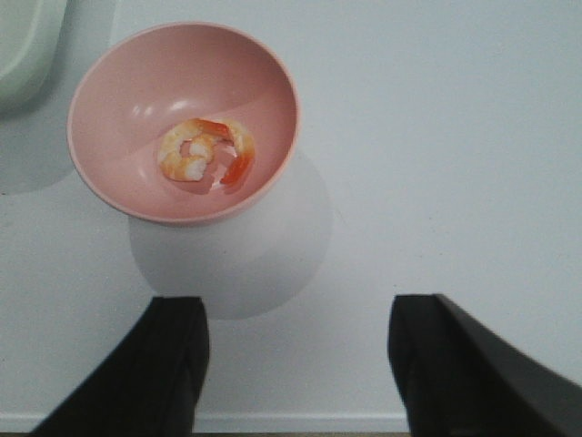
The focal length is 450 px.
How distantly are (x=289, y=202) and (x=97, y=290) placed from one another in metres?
0.137

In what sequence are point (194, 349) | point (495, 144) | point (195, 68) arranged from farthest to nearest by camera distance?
point (495, 144), point (195, 68), point (194, 349)

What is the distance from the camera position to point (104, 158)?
276mm

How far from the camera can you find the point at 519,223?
0.310m

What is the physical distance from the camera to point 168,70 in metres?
0.301

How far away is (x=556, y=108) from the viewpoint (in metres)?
0.343

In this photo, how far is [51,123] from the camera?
32.8cm

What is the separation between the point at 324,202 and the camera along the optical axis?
0.312 meters

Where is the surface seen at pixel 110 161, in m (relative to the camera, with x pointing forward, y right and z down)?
(0.282, -0.111, -0.029)

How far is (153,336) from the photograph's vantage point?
0.095 m

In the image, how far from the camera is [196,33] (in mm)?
290

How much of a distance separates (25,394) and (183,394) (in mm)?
234

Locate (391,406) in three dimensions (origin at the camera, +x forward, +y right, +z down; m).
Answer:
(0.269, 0.062, 0.118)

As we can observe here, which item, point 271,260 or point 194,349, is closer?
point 194,349

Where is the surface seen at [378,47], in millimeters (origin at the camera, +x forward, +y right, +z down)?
(359, 72, -128)

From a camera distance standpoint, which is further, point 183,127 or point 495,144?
point 495,144

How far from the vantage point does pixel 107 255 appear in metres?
0.297

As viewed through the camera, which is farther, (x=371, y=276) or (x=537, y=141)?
(x=537, y=141)

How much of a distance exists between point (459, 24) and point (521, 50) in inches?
2.08

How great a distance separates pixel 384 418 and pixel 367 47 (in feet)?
0.879

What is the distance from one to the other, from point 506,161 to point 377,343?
16.3cm

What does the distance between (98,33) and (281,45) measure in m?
0.144

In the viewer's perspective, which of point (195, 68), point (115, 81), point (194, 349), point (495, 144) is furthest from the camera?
point (495, 144)
